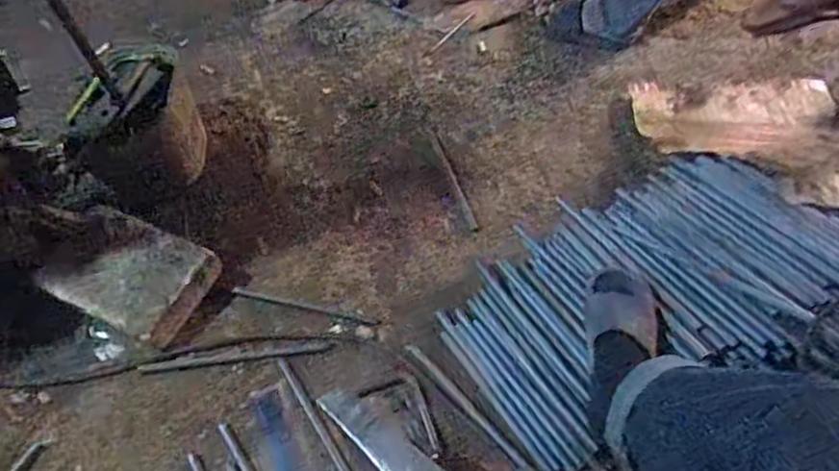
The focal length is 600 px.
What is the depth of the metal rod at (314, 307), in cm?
115.0
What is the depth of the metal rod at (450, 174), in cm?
134.3
